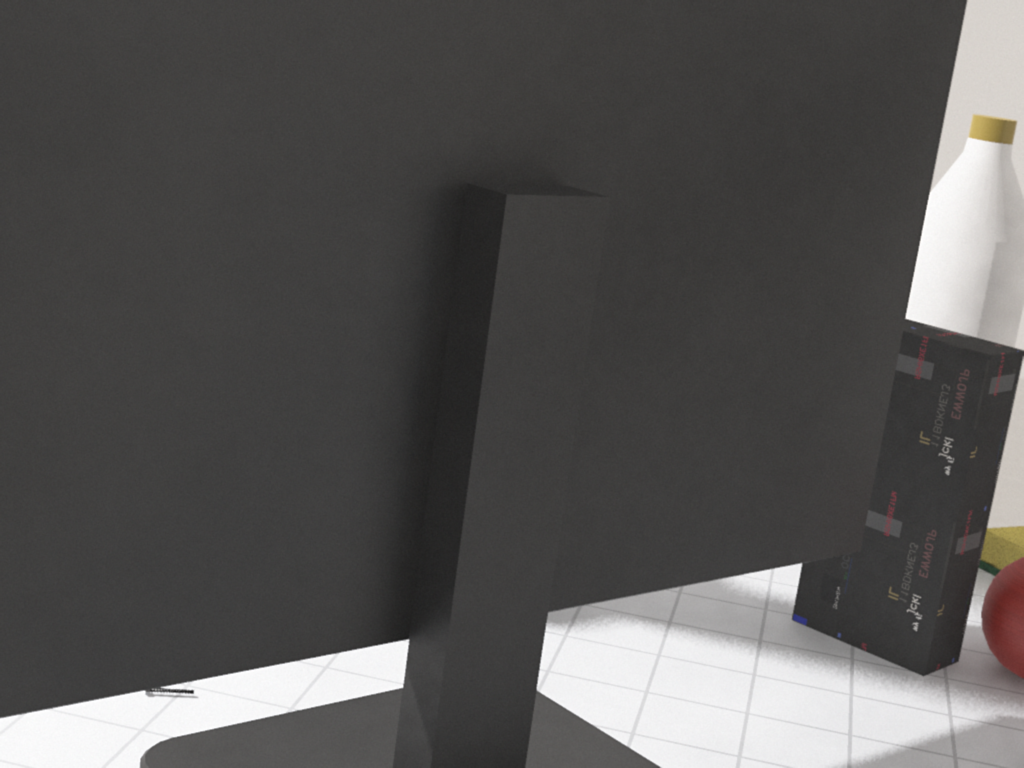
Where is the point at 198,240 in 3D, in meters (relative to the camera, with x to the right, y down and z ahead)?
(-0.111, -0.051, 0.590)

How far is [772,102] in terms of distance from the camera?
764mm

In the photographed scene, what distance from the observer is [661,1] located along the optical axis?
70.2 cm

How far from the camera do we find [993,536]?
1.166 m

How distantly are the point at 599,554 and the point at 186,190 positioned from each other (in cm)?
28.5

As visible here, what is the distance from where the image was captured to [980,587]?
1138mm

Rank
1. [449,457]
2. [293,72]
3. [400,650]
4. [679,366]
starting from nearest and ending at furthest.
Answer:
[293,72], [449,457], [679,366], [400,650]

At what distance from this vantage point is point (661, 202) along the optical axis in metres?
0.735

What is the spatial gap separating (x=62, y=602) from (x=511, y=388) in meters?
0.193

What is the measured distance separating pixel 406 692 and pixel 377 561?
6.4 centimetres

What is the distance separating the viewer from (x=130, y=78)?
1.825 ft

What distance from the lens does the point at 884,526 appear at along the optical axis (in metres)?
0.976

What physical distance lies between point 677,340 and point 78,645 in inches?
12.09

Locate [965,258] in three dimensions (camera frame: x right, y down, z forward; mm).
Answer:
(305, -84, 1118)

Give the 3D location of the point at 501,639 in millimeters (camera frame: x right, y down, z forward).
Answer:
(-4, 109, 706)

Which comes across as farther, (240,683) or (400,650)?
(400,650)

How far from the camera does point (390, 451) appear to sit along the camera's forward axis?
0.673m

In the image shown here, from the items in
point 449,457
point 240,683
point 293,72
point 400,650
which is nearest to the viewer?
point 293,72

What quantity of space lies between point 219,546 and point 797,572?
1.891 ft

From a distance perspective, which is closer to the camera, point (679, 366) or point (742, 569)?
point (679, 366)

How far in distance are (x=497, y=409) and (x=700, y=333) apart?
14.6cm

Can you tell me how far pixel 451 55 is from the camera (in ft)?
2.097
